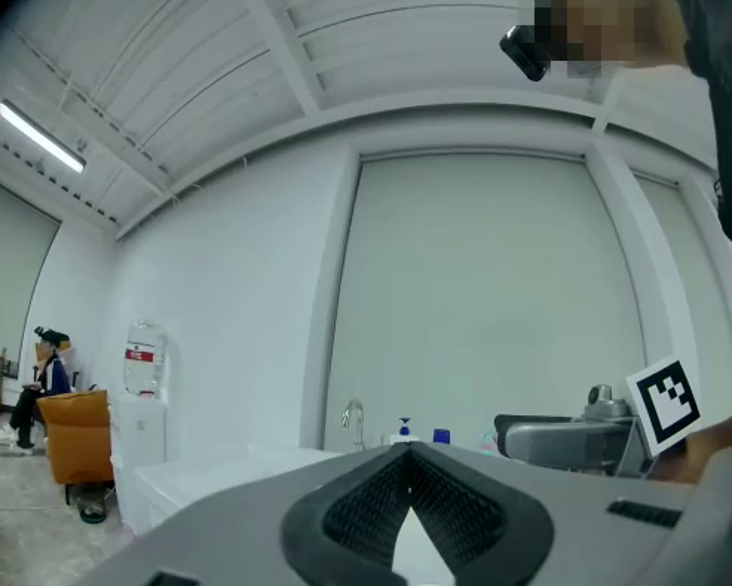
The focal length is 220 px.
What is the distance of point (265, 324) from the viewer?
98.9 cm

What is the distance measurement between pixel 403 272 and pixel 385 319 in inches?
9.80

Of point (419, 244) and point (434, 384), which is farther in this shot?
point (419, 244)

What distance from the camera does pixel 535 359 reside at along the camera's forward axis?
0.728 metres

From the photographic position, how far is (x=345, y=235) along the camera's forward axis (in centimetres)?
124.7

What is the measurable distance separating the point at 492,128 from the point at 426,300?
3.923ft

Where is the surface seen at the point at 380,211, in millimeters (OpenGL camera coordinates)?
(77, 469, -1266)

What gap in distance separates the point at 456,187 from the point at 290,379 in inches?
51.23

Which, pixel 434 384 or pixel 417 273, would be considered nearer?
pixel 434 384

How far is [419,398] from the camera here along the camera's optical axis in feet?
2.691

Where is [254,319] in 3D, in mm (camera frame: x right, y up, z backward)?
(-525, -115, -1021)

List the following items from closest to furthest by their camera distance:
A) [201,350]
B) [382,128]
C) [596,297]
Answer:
[596,297] → [201,350] → [382,128]

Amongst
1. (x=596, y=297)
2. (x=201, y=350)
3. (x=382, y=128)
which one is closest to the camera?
(x=596, y=297)

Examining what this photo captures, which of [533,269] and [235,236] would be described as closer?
[533,269]

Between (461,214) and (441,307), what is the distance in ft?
1.784

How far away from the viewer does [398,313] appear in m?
0.991

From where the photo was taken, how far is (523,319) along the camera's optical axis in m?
0.808

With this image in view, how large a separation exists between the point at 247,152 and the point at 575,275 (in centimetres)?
234.8

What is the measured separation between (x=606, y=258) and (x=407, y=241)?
3.503 ft

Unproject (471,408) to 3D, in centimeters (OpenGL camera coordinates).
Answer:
(40.8, -45.4, -74.0)

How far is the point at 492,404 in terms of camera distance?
28.34 inches

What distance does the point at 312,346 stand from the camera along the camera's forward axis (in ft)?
2.959

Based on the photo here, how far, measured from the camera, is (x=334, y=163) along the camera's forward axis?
131.2 centimetres
